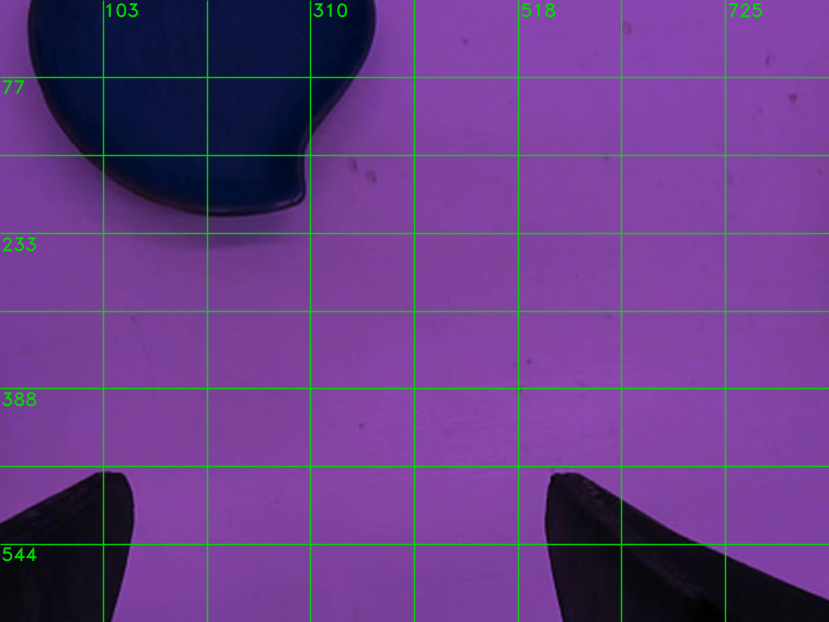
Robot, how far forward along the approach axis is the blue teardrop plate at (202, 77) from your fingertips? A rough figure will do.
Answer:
Approximately 27 centimeters.
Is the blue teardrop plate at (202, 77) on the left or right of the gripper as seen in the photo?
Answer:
For the blue teardrop plate at (202, 77), it's left.
